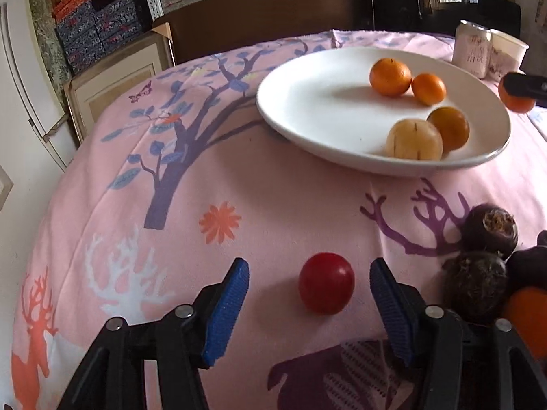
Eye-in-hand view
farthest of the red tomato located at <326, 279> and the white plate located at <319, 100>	the white plate
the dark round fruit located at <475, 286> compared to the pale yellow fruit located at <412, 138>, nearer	the dark round fruit
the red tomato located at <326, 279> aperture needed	2.7cm
